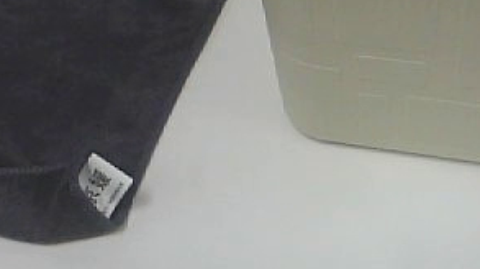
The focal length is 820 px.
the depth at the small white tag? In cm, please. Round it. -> 43
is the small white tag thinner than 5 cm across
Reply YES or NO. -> YES
